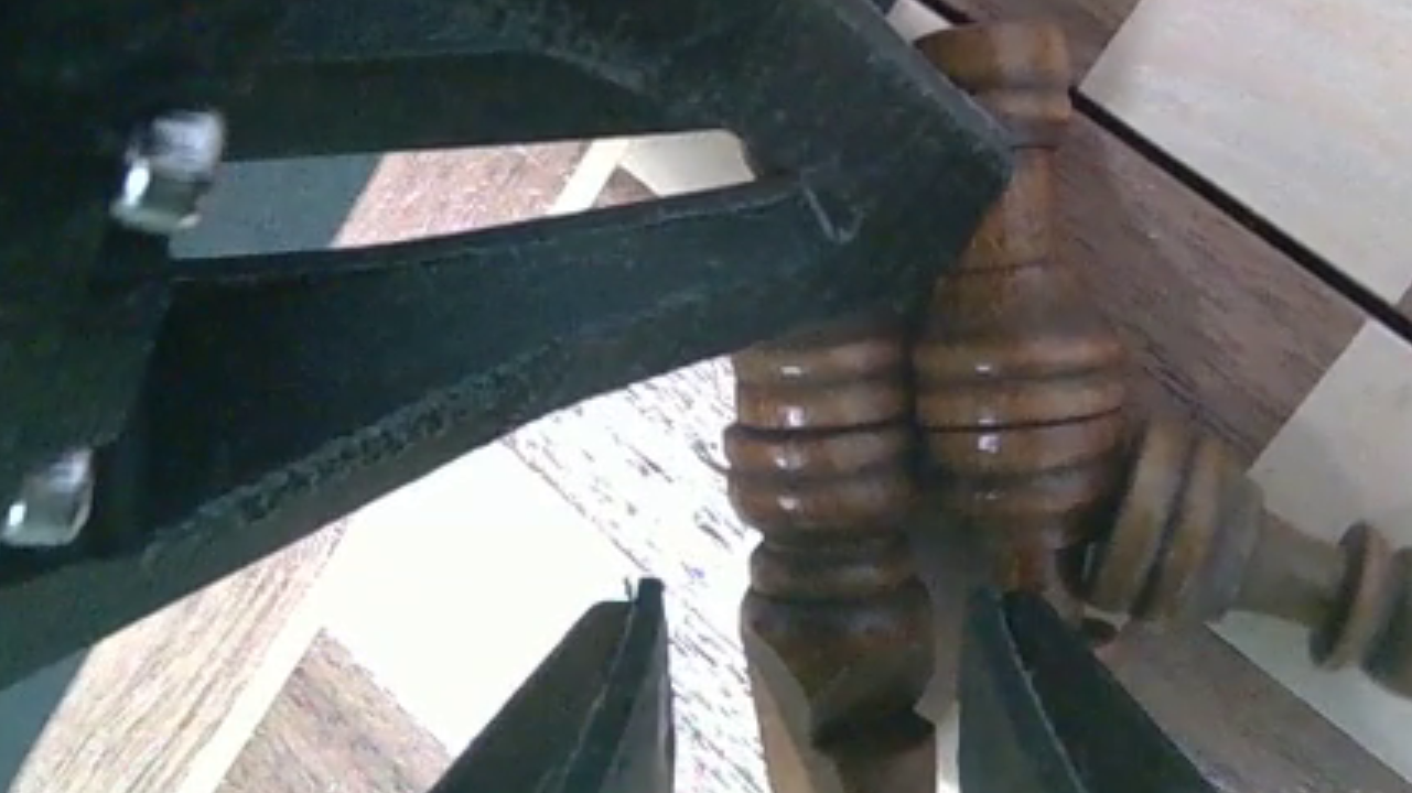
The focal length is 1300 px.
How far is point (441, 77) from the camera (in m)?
0.098
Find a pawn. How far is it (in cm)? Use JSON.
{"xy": [1192, 553], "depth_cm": 9.3}
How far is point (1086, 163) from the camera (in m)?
0.110
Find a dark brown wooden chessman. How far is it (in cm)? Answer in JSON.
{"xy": [825, 441], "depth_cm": 10.0}
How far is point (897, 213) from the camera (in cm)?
9.1
